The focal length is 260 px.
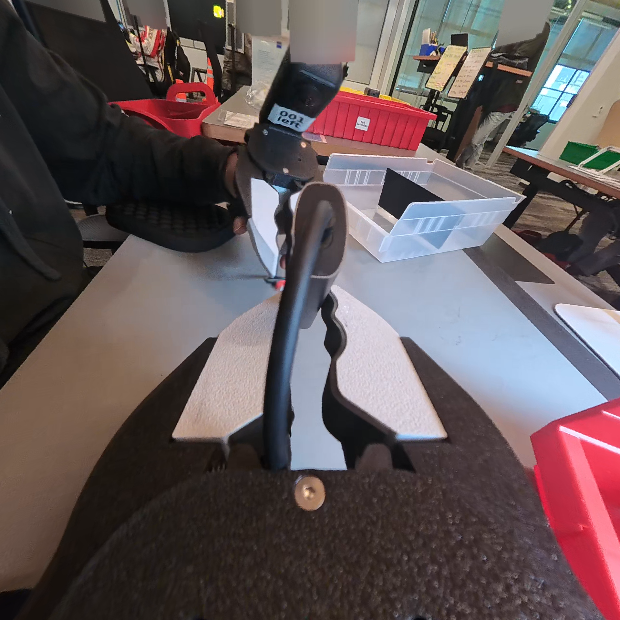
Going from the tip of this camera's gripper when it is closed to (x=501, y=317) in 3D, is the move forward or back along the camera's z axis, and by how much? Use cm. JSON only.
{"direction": "forward", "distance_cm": 21.4}

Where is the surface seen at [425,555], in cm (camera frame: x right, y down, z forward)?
(1.9, 4.0, 4.2)

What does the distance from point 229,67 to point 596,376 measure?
12.135ft

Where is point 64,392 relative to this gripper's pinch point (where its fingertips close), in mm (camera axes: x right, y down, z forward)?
(-187, 72, 55)

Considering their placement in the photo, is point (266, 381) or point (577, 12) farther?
point (577, 12)

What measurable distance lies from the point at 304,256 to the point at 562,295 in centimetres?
55.1

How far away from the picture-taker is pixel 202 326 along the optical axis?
26.6 cm

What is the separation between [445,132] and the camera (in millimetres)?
3111

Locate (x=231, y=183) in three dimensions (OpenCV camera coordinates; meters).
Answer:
(-0.100, -0.161, 0.330)

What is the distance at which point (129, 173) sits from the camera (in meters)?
0.373

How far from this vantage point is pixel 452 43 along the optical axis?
2668mm

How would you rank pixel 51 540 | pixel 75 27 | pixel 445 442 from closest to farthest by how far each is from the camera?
pixel 445 442, pixel 51 540, pixel 75 27

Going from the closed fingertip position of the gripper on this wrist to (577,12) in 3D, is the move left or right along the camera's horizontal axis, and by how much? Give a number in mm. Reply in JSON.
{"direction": "right", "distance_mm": 3709}

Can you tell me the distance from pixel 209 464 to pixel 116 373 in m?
0.211

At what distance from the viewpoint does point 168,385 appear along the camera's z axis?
76 mm

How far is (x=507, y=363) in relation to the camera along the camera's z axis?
11.74 inches

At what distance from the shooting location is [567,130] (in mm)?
3697

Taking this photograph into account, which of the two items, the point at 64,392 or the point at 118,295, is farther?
the point at 118,295

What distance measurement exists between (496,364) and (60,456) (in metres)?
0.394

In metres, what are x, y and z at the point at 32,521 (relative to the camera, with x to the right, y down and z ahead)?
(-0.156, 0.119, 0.147)

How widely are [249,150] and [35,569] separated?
0.314 m

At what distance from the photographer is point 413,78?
4.497 meters

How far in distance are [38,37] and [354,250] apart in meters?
0.900

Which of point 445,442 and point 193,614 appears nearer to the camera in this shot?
point 193,614

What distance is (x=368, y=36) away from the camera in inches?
193.08

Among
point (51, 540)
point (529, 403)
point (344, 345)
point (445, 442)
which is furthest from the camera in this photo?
point (529, 403)

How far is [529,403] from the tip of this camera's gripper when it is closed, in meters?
0.270
